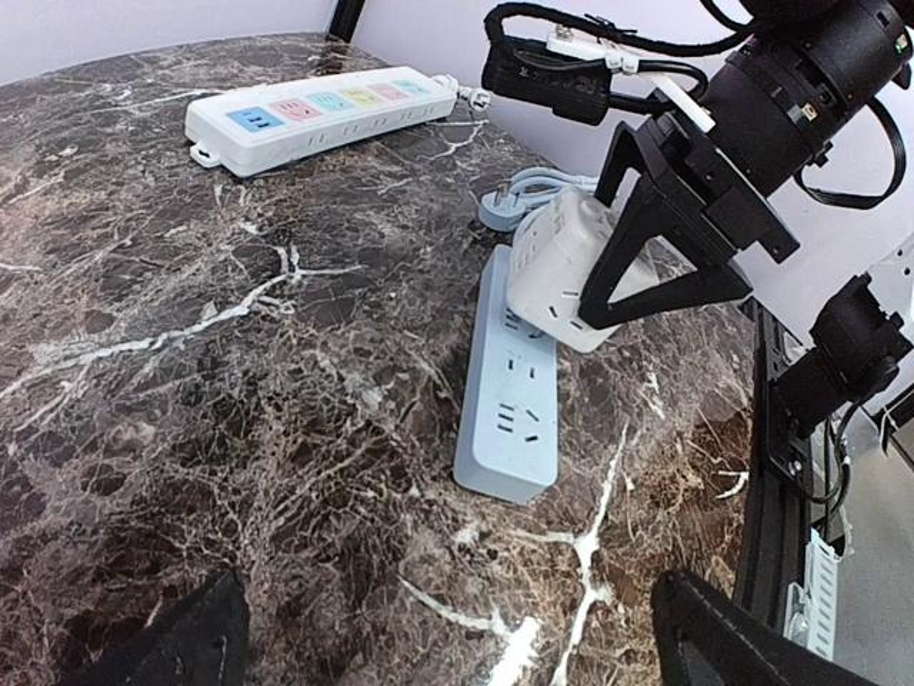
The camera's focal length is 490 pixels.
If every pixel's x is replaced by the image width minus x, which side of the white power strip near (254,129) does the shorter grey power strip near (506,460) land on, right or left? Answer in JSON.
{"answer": "left"}
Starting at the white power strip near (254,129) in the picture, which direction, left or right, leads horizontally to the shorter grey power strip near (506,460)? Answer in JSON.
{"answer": "right"}
